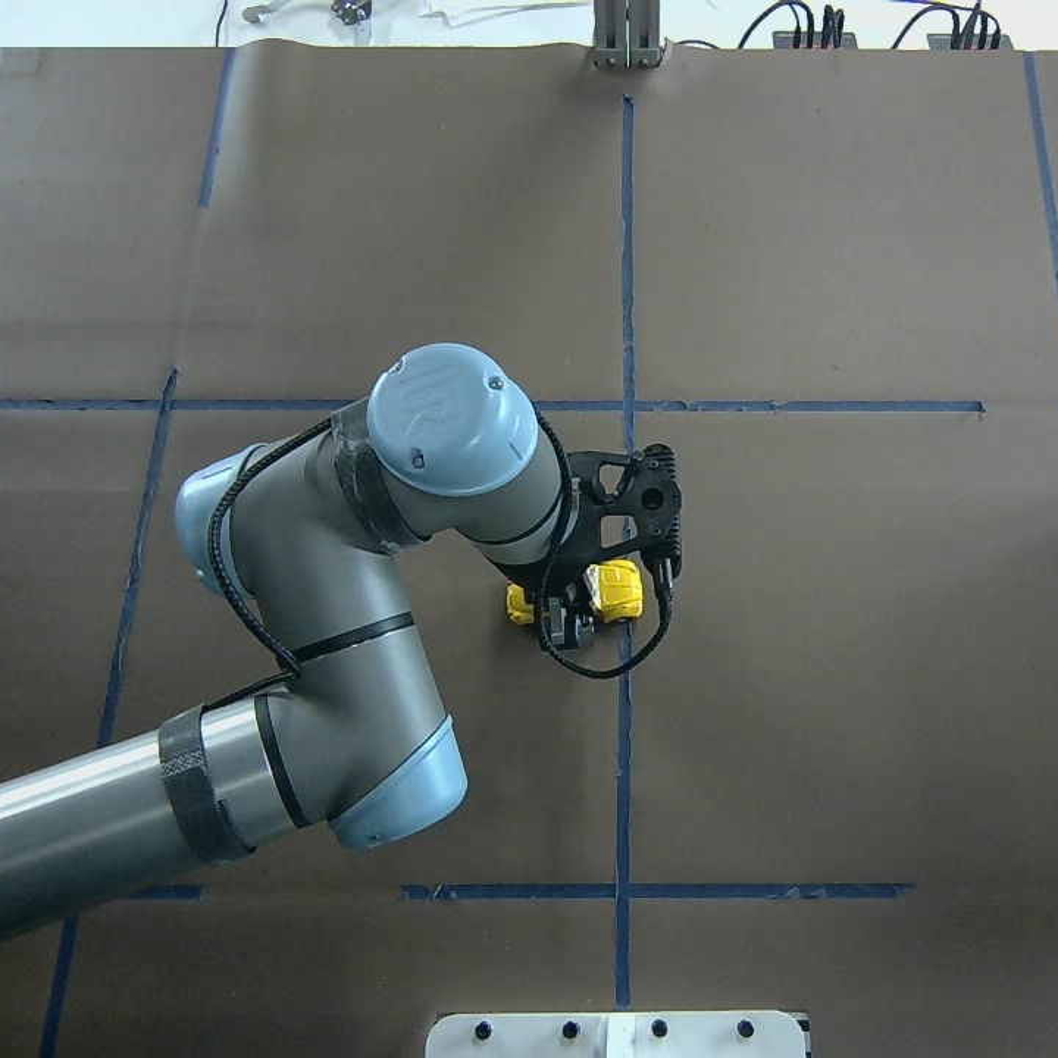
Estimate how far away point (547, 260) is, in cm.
95.0
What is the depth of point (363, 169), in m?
0.983
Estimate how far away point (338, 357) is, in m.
0.916
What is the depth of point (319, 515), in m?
0.529
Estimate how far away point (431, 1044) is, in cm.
70.9
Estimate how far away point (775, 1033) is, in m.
0.711
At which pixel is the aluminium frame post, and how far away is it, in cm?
(626, 34), 99.0 cm
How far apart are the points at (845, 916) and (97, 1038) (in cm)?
53.4
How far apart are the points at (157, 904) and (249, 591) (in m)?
0.347
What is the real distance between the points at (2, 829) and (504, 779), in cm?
36.1
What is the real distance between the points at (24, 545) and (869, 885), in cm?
73.1
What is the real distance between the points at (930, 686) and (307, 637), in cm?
49.7
